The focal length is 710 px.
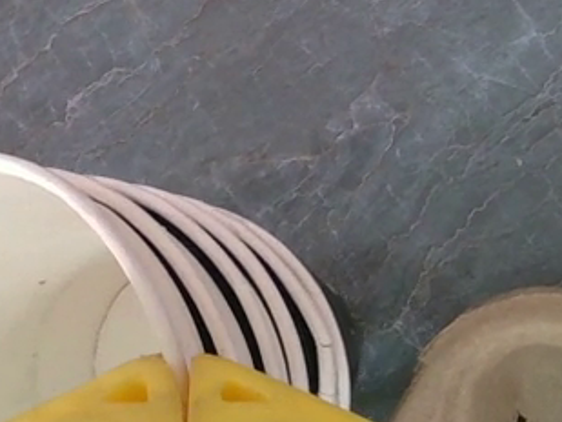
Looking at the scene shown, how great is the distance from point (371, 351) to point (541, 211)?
8.0cm

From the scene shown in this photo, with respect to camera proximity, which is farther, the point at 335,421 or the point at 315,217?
the point at 315,217

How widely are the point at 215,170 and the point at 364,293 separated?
8.1cm

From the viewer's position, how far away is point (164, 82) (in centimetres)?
32.2

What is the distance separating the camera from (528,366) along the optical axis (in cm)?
20.0

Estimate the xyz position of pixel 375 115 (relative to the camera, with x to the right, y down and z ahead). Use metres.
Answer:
(0.037, -0.039, 0.290)

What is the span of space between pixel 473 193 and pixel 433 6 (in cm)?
7.6

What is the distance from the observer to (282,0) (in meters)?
0.307

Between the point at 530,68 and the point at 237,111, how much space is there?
0.118 meters

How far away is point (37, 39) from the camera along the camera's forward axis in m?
0.349

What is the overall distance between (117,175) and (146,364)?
9.78 inches

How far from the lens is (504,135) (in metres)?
0.274

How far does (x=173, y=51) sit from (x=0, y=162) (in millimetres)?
232

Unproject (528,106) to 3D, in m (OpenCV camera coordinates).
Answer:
(0.091, -0.039, 0.272)

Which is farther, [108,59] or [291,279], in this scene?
[108,59]

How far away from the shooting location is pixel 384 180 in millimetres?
287

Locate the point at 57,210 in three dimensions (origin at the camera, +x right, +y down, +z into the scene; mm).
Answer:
(-44, 0, 136)

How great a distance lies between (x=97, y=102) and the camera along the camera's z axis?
0.333m

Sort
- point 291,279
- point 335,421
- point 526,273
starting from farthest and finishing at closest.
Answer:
point 526,273
point 291,279
point 335,421

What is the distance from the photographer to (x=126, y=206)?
0.370 feet

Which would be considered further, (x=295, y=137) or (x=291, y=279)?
(x=295, y=137)

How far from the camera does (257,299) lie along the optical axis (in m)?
0.141

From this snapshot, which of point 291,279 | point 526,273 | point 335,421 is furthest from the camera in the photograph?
point 526,273
